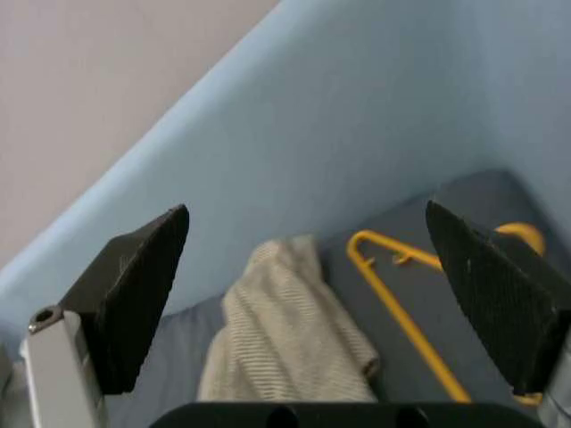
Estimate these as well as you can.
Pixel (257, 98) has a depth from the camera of 0.568 m.
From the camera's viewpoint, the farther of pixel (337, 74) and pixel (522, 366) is pixel (337, 74).
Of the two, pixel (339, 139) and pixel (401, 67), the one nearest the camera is pixel (401, 67).
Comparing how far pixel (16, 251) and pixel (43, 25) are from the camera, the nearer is pixel (43, 25).
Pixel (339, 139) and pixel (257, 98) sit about 0.173 m from each other.
